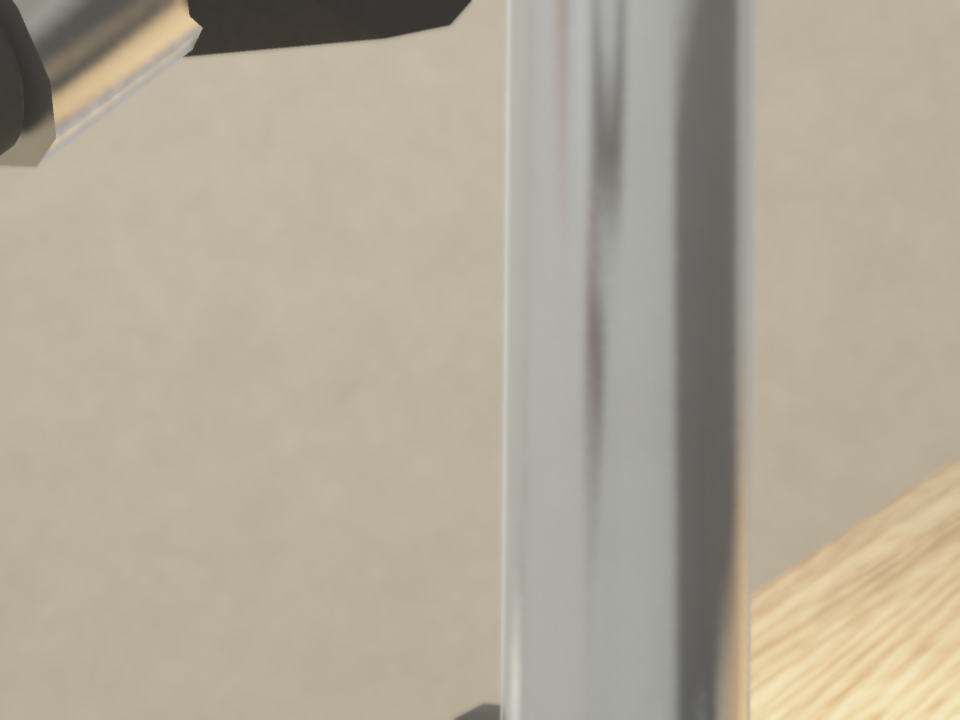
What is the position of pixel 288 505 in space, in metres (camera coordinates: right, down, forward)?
(-0.197, 0.150, 2.952)

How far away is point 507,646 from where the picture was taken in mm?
798

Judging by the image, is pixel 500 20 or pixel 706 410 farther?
pixel 500 20

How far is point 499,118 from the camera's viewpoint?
2.922 m

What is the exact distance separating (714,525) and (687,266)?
0.233 feet

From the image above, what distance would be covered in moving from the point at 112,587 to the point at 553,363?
7.228 feet

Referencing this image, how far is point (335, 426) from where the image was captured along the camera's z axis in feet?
9.667

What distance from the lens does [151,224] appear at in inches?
113.64

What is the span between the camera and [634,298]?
30.57 inches

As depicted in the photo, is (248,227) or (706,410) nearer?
(706,410)

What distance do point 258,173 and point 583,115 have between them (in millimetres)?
2132

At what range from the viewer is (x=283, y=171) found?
289.8cm

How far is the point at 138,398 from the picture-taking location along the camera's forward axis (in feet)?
9.554

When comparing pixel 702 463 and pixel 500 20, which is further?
pixel 500 20

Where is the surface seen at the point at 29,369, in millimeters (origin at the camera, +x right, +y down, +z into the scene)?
(-454, 10, 2891)

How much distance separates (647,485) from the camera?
2.542ft

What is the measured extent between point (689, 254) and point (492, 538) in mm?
2220

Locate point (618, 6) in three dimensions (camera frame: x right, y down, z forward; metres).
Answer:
(0.038, -0.096, 0.778)

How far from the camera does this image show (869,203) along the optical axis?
2993mm

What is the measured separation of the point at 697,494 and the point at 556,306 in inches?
2.52

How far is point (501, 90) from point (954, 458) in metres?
0.627
